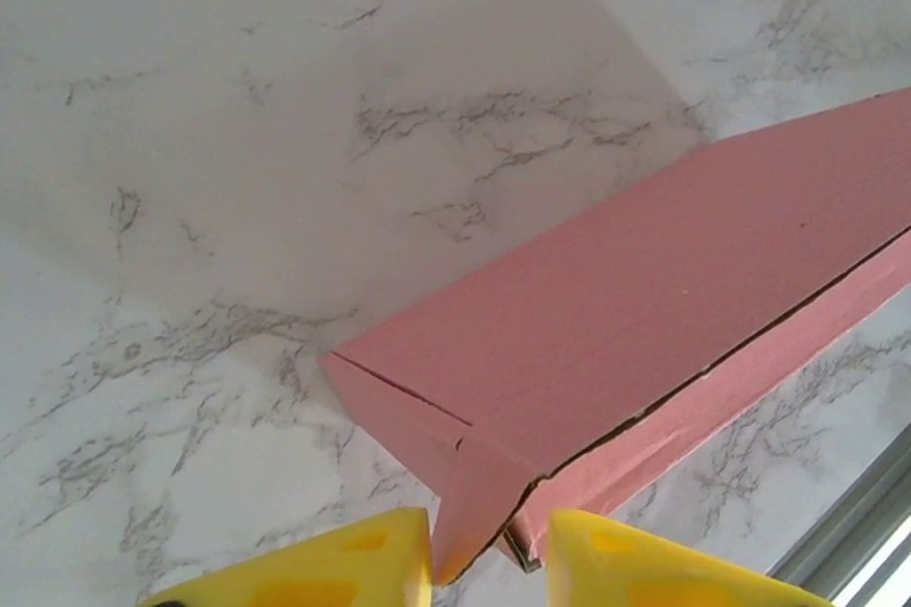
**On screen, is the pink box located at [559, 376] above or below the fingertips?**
Above.

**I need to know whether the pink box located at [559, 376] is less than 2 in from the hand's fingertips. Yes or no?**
Yes.

